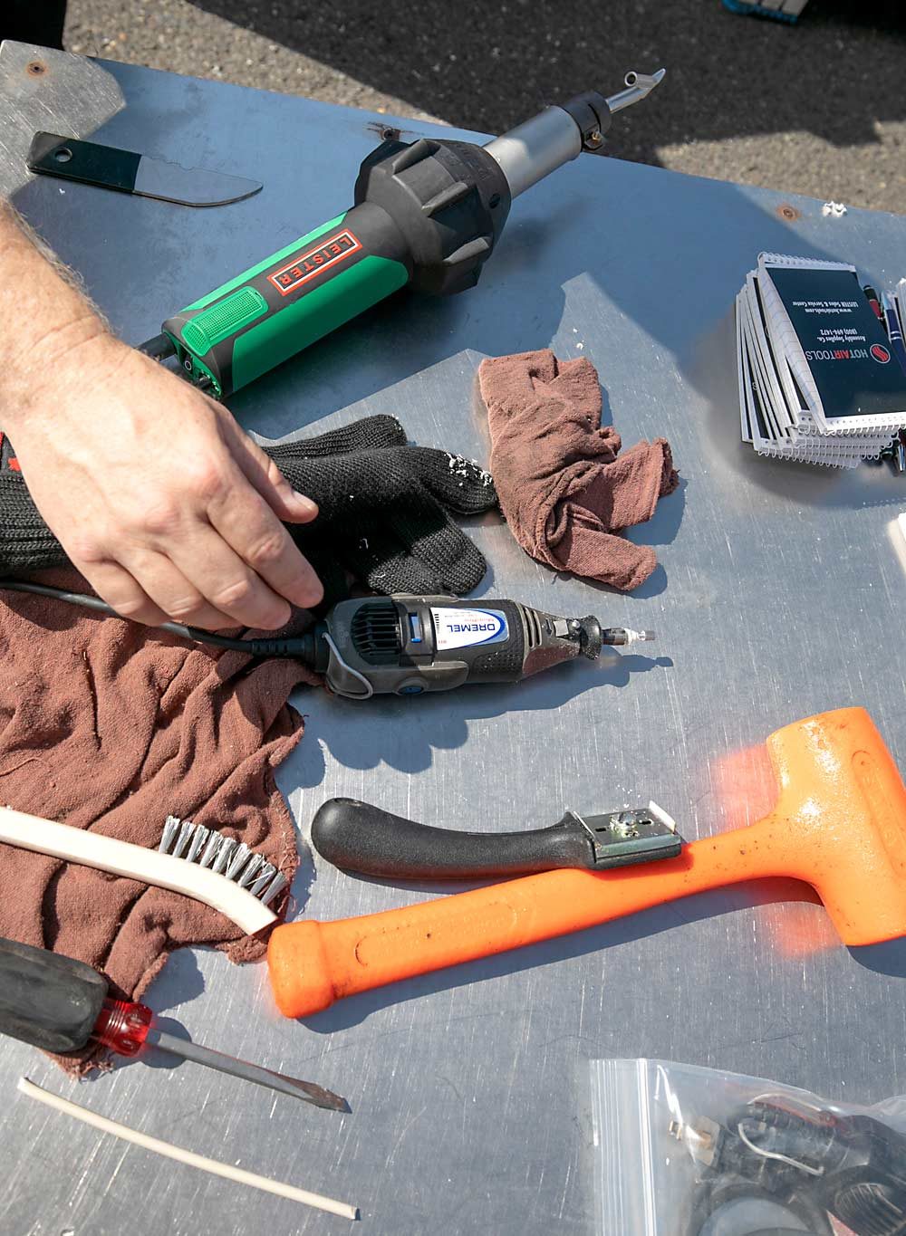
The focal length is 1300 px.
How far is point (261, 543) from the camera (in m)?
0.678
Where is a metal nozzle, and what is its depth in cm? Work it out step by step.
Pixel: (563, 132)
Edges: (502, 169), (665, 70)
Span in the image = sqrt((665 - 502)**2 + (169 - 70)**2) = 191 px
Actual span ~ 13.5 cm
Distance from the camera = focal length * actual span / span in the image = 1300 * 13.5 / 191 = 91.9 cm
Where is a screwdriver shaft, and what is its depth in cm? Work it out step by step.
Pixel: (246, 1069)
Edges: (148, 1035), (348, 1106)
Span in the image = sqrt((348 - 148)**2 + (1106 - 1035)**2) = 212 px
Actual span ~ 11.3 cm
Distance from the camera = focal length * actual span / span in the image = 1300 * 11.3 / 212 = 69.3 cm
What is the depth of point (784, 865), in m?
0.781
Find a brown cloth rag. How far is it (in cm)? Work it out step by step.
Pixel: (570, 467)
Edges: (508, 356), (634, 586)
Span in the image = sqrt((634 - 508)**2 + (586 - 356)**2) = 262 px
Actual span ~ 17.0 cm
Distance from the camera = focal length * actual span / span in the image = 1300 * 17.0 / 262 = 84.4 cm
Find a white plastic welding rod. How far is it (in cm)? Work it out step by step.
Pixel: (184, 1154)
Edges: (19, 1087), (357, 1216)
Span in the image = sqrt((357 - 19)**2 + (1216 - 1087)**2) = 362 px
Actual span ~ 19.0 cm
Distance from the camera = focal length * actual span / span in the image = 1300 * 19.0 / 362 = 68.2 cm
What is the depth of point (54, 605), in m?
0.755
